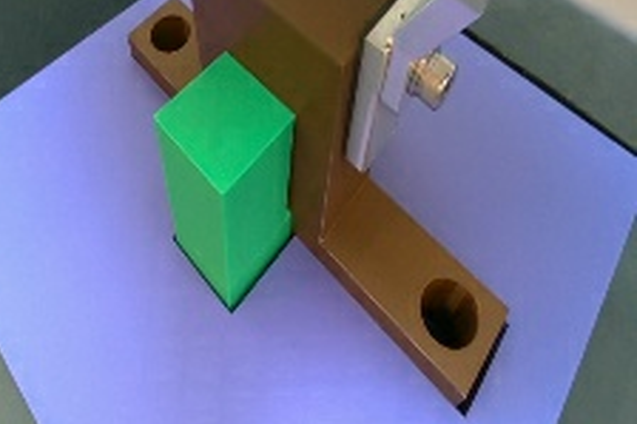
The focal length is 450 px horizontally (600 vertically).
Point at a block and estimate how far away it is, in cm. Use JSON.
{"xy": [226, 143], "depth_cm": 12.8}
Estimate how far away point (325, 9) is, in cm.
11.6
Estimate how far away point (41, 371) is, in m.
0.146
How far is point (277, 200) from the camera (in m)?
0.151
